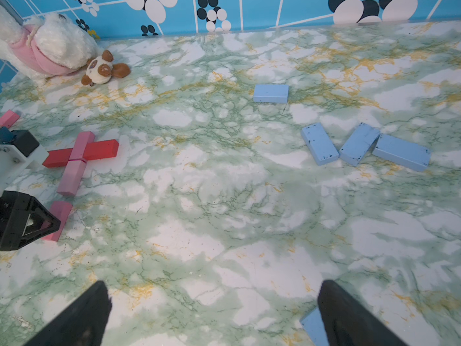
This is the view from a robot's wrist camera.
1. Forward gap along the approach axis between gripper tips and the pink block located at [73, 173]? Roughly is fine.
11 inches
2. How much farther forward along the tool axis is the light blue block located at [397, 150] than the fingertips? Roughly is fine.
9 inches
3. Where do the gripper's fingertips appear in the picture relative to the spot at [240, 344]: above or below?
above
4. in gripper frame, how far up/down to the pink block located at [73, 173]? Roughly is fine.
down by 4 inches
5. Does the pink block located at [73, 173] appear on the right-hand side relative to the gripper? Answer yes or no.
no
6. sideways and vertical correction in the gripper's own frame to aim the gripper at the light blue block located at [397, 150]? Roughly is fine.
right by 10 inches / down by 1 inch
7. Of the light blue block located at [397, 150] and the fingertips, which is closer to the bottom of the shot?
the fingertips
